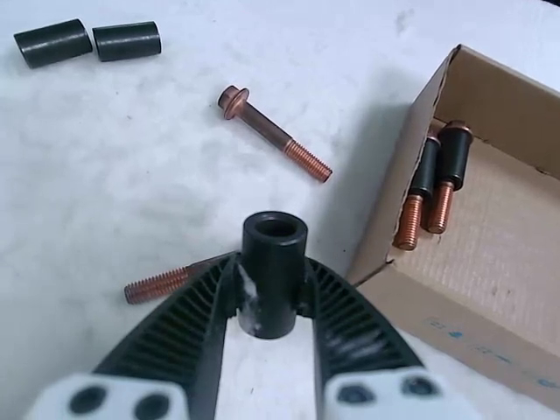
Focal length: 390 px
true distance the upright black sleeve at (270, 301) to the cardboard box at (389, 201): 0.096 meters
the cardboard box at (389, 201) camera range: 0.194 meters
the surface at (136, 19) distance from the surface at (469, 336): 0.257 meters
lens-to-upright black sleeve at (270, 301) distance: 0.122 meters
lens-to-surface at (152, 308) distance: 0.174 meters
